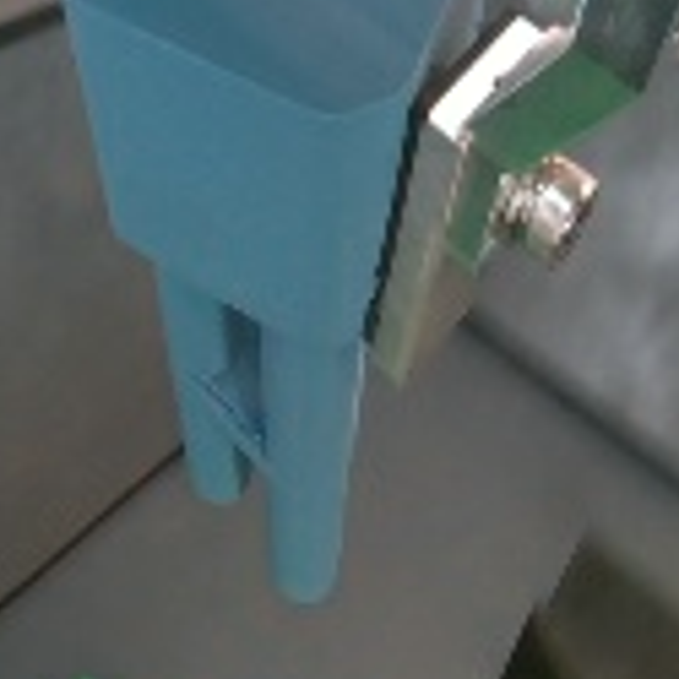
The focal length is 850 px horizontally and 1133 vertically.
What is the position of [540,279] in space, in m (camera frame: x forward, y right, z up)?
(0.659, 0.145, 0.033)

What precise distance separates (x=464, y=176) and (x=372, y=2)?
0.070ft

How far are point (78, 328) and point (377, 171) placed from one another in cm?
39.4

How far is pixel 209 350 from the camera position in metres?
0.18

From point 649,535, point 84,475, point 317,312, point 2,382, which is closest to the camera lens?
point 317,312

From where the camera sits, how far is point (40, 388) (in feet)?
1.50

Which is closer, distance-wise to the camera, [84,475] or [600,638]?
[84,475]

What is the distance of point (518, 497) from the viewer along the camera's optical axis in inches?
22.72

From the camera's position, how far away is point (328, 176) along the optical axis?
0.11m

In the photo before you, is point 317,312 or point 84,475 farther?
point 84,475

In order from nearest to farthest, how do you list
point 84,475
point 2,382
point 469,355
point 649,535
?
point 2,382 < point 84,475 < point 649,535 < point 469,355

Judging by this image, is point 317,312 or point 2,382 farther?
point 2,382

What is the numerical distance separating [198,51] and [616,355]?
567mm

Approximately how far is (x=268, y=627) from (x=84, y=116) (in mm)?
247

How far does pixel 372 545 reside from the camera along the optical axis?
524mm

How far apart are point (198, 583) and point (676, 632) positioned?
0.858 feet

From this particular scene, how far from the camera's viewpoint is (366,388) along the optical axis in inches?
23.86

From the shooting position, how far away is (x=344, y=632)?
482mm

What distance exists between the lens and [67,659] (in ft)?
1.41

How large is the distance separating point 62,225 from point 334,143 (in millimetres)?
400

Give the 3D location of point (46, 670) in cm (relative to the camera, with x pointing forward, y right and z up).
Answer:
(42.2, -15.1, -12.9)

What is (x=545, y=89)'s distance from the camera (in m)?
0.11

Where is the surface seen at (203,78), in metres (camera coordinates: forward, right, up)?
(0.111, -0.018, 0.026)
